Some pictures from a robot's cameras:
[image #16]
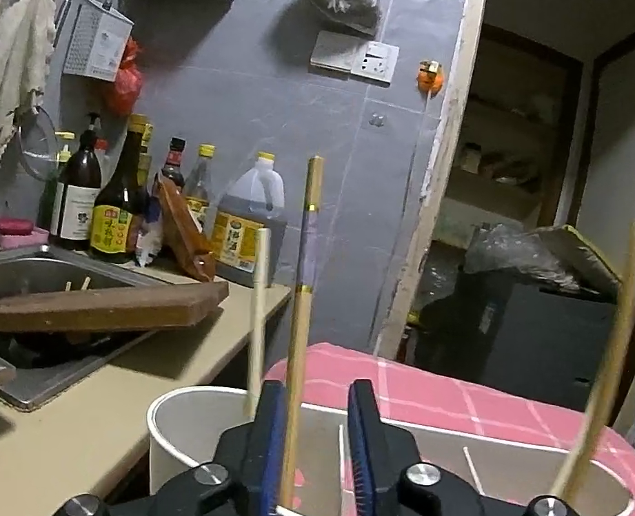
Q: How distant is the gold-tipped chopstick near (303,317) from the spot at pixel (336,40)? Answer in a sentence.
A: As the crow flies, the spot at pixel (336,40) to the gold-tipped chopstick near (303,317) is 81.9 centimetres.
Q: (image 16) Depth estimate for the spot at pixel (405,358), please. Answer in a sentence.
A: The distance between the lens and the spot at pixel (405,358) is 182.3 centimetres.
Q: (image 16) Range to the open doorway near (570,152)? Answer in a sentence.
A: Looking through the camera, the open doorway near (570,152) is about 186.4 centimetres away.
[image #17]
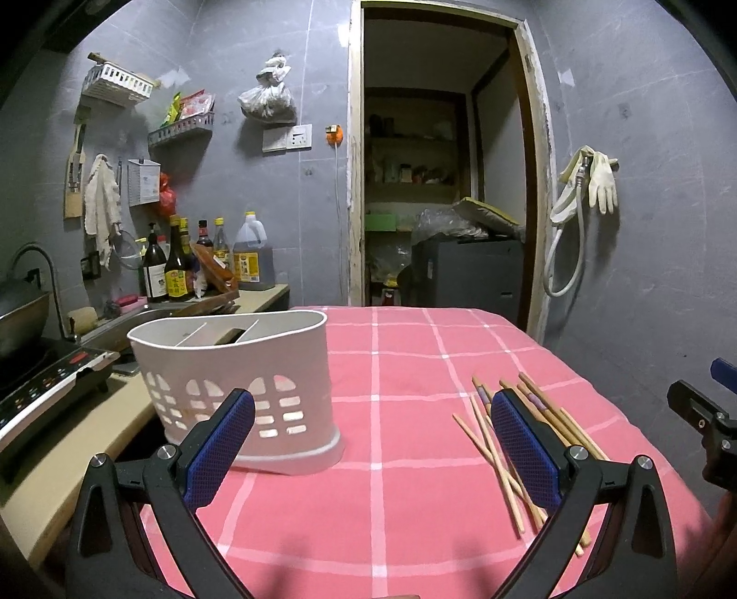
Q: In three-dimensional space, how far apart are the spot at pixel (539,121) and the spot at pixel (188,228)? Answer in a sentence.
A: In the real scene, the spot at pixel (539,121) and the spot at pixel (188,228) are separated by 139.7 centimetres, point to point.
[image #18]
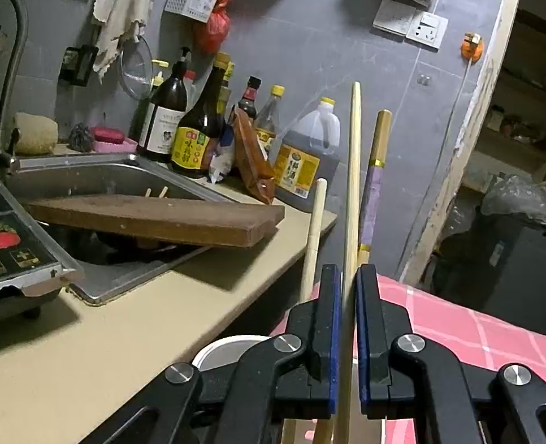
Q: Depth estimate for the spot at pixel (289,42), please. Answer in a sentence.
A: Looking through the camera, the spot at pixel (289,42) is about 79.8 centimetres away.
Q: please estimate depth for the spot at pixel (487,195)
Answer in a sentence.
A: The range from the camera to the spot at pixel (487,195) is 131.4 centimetres.
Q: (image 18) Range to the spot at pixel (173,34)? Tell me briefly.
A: The spot at pixel (173,34) sits 77.3 centimetres from the camera.
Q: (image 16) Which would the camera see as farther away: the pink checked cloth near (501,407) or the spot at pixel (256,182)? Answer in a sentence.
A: Ranking the pink checked cloth near (501,407) and the spot at pixel (256,182) by depth, the farther comes out as the spot at pixel (256,182).
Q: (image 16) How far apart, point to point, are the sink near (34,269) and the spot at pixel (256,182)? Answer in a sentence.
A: Between the sink near (34,269) and the spot at pixel (256,182), the distance is 44.5 centimetres.
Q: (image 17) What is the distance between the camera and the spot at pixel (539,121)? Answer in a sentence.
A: From where the picture was taken, the spot at pixel (539,121) is about 77.0 centimetres away.
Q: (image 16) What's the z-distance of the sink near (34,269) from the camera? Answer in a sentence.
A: The camera sees the sink near (34,269) at a depth of 61.6 centimetres.
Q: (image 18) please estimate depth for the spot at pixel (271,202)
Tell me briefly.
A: The depth of the spot at pixel (271,202) is 74.5 centimetres.
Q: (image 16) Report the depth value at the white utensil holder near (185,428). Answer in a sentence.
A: The white utensil holder near (185,428) has a depth from the camera of 14.7 centimetres.
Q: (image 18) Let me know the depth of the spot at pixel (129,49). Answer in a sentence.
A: From the lens, the spot at pixel (129,49) is about 67.3 centimetres away.
